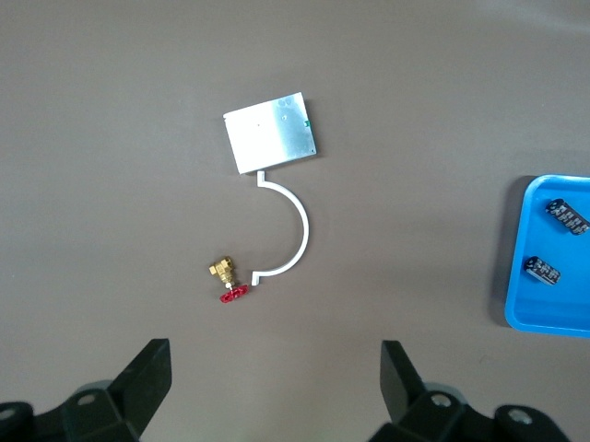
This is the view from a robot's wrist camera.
Query: What is the Euclidean distance between the spot at pixel (x=497, y=298) and the spot at pixel (x=569, y=129)?
a) 64 cm b) 14 cm c) 137 cm d) 30 cm
Result: d
Query: How far back from the lens is the spot at pixel (x=497, y=298)?
a) 131 cm b) 14 cm c) 62 cm d) 29 cm
Result: c
Query: Of the spot at pixel (x=182, y=346) and the spot at pixel (x=306, y=131), which lies nearer to the camera?
a) the spot at pixel (x=182, y=346) b) the spot at pixel (x=306, y=131)
Result: b
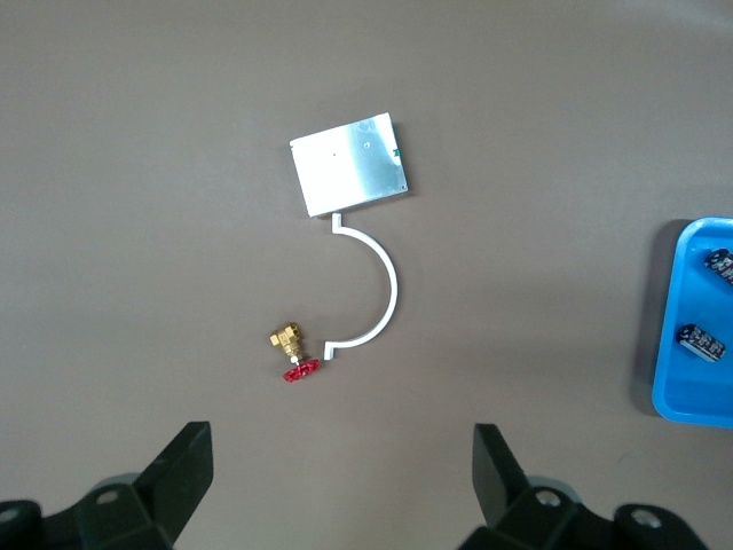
Query: What is the Euclidean distance between the spot at pixel (x=384, y=399) and the spot at pixel (x=402, y=99)?
a) 26 cm b) 98 cm c) 41 cm d) 63 cm
Result: c
Query: How far back from the lens is the spot at pixel (x=402, y=99)?
a) 12 cm b) 26 cm c) 58 cm d) 5 cm
Result: c
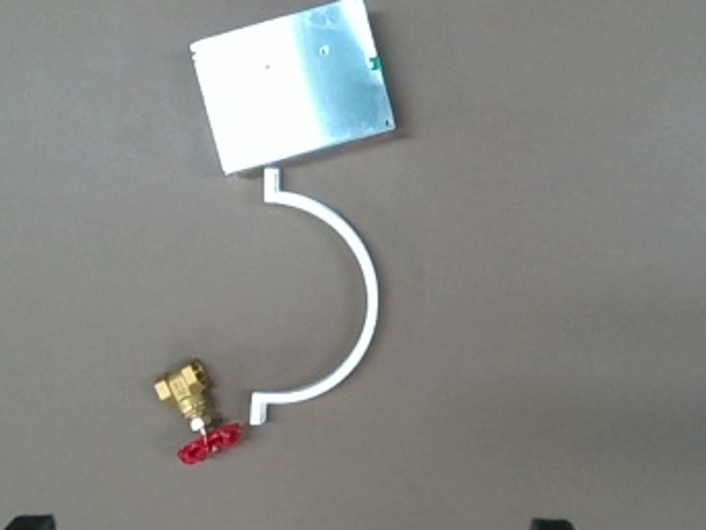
Query: What is the Euclidean distance between the spot at pixel (x=488, y=205) and the spot at pixel (x=533, y=283)?
a) 27 cm b) 7 cm c) 4 cm d) 14 cm
Result: b
Query: How far back from the lens is the spot at pixel (x=58, y=392)?
a) 95 cm b) 65 cm
Result: b
